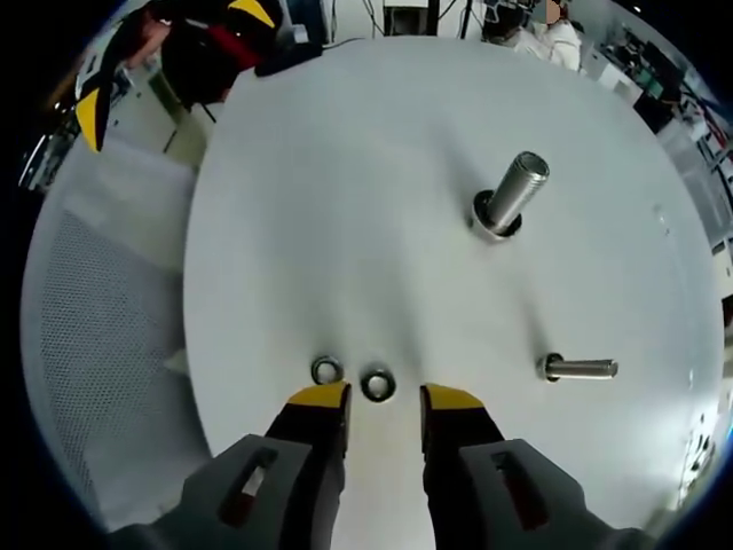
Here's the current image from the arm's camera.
Operator: Range to pixel x=487, y=359? Reply in plain English.
Robot: The camera depth at pixel x=487, y=359 is 121 mm.
Operator: Give me the range from the camera to the table at pixel x=345, y=172. Reply in plain English.
Robot: The depth of the table at pixel x=345, y=172 is 161 mm.
Operator: Answer this for the image: the large bolt at pixel x=510, y=195 closer to the camera than pixel x=395, y=301?
Robot: Yep
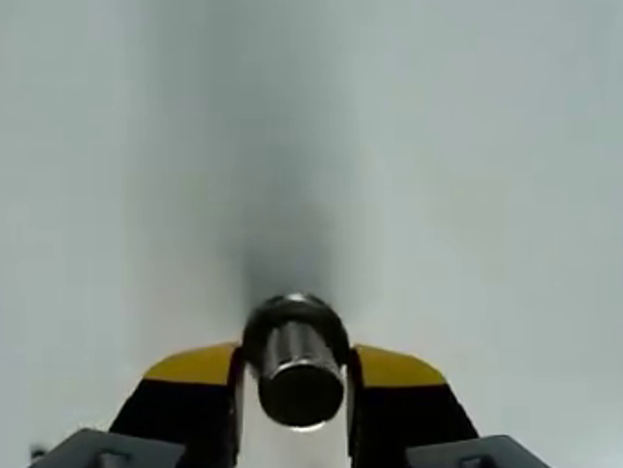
Operator: Range to the large bolt at pixel x=298, y=361? Reply in plain English.
Robot: The camera depth at the large bolt at pixel x=298, y=361 is 83 mm.
Operator: Give me the range from the camera to pixel x=475, y=83. Reply in plain English.
Robot: The depth of pixel x=475, y=83 is 161 mm.
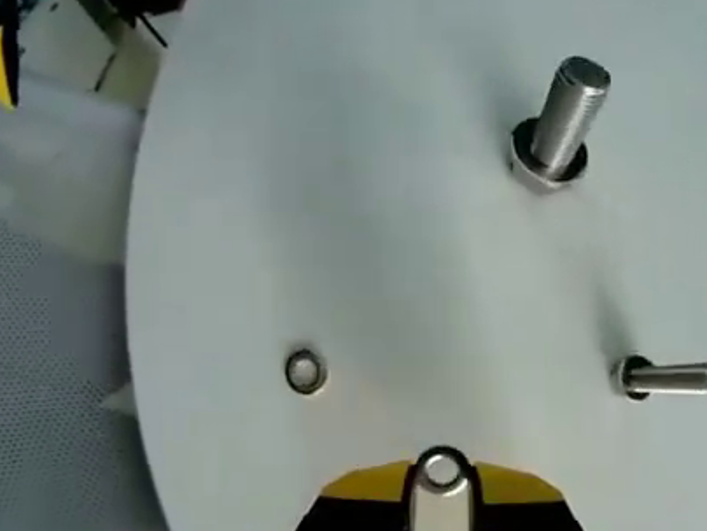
Operator: Range to the loose washer at pixel x=305, y=372? Reply in plain English.
Robot: The camera depth at the loose washer at pixel x=305, y=372 is 147 mm.
Operator: Give me the range from the camera to pixel x=679, y=396. Reply in plain English.
Robot: The depth of pixel x=679, y=396 is 104 mm.
